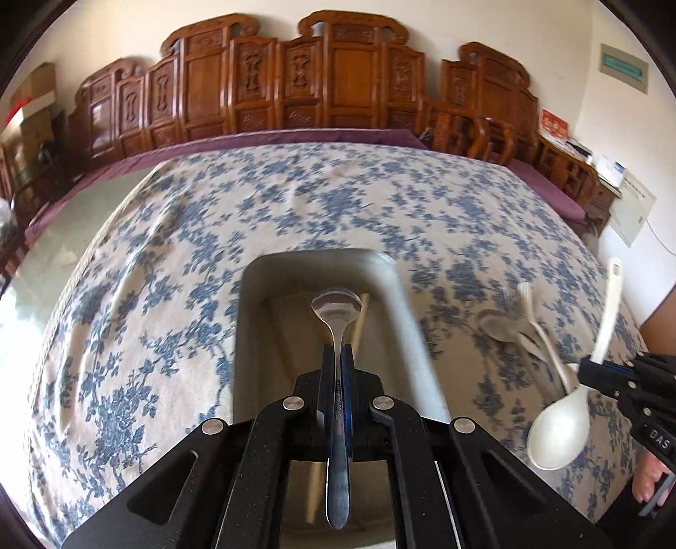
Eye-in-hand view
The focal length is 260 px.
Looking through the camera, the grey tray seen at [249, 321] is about 196 millimetres away.
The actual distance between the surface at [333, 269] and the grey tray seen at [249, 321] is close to 84 millimetres.
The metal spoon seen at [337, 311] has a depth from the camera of 145 millimetres.
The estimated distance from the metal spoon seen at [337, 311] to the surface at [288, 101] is 1211 millimetres.
